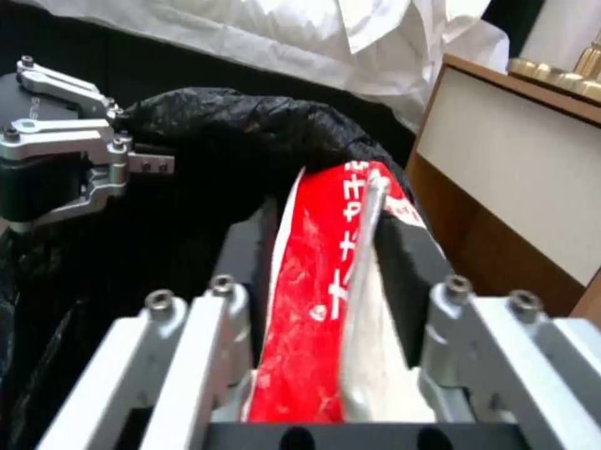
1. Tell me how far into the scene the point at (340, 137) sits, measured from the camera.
Looks like 196 mm.
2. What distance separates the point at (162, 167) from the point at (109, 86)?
It's about 447 mm.
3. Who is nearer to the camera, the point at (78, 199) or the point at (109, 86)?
The point at (78, 199) is closest.
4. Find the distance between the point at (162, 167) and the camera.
About 200 mm from the camera.
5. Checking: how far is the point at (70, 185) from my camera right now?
Its depth is about 167 mm.
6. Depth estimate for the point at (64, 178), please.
That's 163 mm.
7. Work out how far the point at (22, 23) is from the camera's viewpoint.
461 mm.
